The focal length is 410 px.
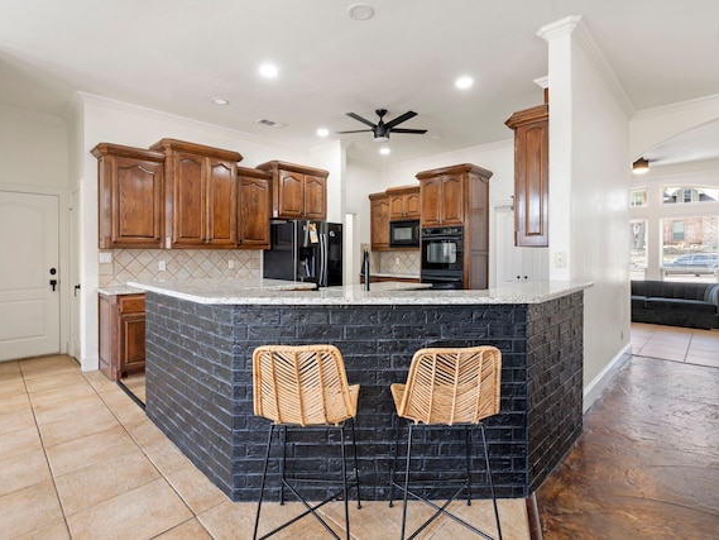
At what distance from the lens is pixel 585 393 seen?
10.7 ft

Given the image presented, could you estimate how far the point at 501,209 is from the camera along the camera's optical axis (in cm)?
612

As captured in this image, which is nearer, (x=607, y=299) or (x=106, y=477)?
(x=106, y=477)

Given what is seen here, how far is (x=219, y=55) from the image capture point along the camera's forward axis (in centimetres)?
343

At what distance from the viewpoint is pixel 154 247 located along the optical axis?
448cm

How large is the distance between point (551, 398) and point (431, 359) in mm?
1153

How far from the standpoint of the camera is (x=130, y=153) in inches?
166

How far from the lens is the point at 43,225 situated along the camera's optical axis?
4.81 meters

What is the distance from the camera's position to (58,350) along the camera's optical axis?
498 cm

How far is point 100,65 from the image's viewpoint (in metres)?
3.61

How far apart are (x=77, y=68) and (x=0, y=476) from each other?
3.29 metres

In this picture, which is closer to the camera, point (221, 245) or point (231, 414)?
point (231, 414)

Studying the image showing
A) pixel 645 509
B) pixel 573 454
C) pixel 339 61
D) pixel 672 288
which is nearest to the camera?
pixel 645 509

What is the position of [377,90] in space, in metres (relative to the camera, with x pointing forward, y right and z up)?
(4.15, 0.18, 1.81)

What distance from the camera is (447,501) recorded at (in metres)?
1.99

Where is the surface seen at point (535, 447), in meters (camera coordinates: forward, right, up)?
(2.17, 0.93, -0.93)

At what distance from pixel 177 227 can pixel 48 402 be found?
1991 millimetres

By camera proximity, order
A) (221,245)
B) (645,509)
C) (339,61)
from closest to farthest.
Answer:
(645,509) < (339,61) < (221,245)

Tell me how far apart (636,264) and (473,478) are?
7826 millimetres

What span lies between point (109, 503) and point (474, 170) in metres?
5.37

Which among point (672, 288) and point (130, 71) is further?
point (672, 288)

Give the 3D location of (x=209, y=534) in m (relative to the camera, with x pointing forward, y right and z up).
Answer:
(1.83, -0.67, -1.17)

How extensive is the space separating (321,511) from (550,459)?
1.33m
